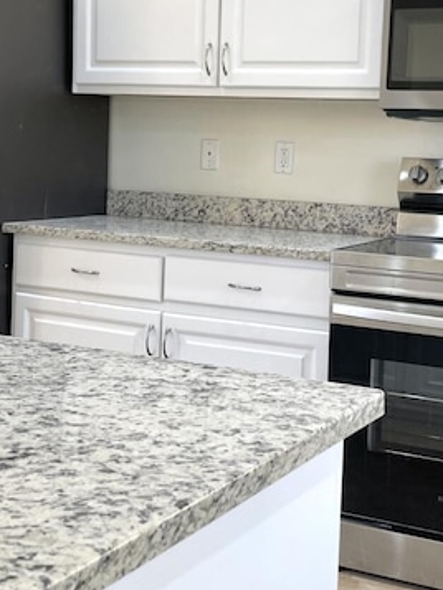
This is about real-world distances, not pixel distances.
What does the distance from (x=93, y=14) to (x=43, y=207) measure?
665mm

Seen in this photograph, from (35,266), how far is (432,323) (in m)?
1.30

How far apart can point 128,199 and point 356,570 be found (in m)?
1.56

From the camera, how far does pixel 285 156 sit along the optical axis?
11.6 ft

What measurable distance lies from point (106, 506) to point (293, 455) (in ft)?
0.83

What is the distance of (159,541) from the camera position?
835 mm

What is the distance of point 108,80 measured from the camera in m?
3.44

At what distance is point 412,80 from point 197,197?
1014 millimetres

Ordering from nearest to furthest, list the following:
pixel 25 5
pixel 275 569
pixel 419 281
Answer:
pixel 275 569 < pixel 419 281 < pixel 25 5

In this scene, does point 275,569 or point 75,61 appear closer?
point 275,569

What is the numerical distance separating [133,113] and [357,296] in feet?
4.42

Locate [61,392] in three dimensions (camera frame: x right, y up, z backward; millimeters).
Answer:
(-185, -112, -1238)

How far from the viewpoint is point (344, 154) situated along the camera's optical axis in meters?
3.43

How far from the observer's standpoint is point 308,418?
1.16 meters

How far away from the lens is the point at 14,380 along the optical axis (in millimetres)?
1287

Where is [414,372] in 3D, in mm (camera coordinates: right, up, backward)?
(510, -203, -2806)

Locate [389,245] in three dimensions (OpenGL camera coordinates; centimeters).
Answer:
(49, 15, -303)

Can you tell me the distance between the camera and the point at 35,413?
114 centimetres

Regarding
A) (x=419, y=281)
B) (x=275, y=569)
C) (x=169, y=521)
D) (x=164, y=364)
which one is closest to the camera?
(x=169, y=521)

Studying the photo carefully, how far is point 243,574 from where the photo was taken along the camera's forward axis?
108 centimetres

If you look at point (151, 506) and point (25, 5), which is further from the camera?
point (25, 5)

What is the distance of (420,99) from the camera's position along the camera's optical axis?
294cm

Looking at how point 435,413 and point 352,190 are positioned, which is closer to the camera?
point 435,413
